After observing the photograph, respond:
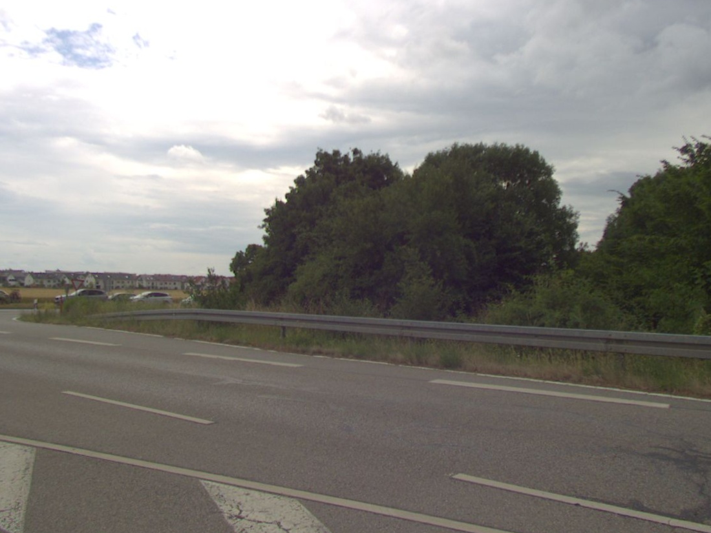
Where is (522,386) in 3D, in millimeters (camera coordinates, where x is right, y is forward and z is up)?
(2316, 9114, -1630)

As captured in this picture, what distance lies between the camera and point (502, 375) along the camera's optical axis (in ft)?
33.3

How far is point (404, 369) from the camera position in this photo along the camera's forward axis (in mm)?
10852

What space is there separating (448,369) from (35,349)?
9725 millimetres

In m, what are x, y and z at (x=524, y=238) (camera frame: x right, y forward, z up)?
(6.28, 24.54, 1.01)

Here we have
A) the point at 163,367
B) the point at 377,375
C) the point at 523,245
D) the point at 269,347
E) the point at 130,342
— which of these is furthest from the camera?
the point at 523,245

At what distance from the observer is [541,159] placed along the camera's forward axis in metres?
34.8

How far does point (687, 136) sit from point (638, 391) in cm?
915

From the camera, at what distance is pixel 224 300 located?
2077cm

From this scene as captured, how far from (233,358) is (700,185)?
11.7 m

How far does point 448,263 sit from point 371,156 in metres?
17.4

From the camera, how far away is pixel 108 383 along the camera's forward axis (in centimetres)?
949

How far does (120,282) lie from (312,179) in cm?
1329

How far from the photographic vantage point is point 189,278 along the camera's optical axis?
21.6m

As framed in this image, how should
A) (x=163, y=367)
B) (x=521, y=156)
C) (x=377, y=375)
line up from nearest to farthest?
(x=377, y=375) → (x=163, y=367) → (x=521, y=156)

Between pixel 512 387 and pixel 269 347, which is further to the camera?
pixel 269 347

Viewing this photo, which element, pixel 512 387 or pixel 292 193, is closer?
pixel 512 387

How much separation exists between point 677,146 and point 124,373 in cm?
1340

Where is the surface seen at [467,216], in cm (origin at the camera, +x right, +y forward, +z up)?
(396, 2322, 173)

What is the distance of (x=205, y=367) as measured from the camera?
36.9 ft

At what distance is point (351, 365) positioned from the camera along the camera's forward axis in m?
11.5

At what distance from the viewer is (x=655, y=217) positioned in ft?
64.1

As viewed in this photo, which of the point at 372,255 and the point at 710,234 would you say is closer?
the point at 710,234
